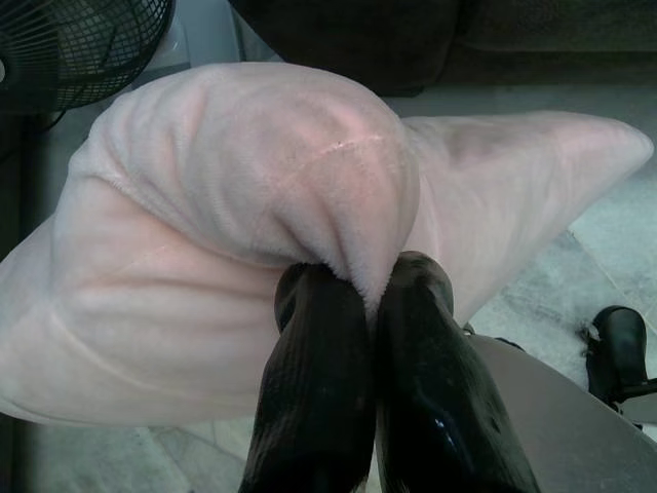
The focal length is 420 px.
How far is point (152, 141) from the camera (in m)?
0.105
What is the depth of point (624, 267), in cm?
60.3
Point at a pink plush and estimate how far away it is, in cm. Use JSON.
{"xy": [222, 175], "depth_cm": 8.5}
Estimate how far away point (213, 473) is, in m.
0.678
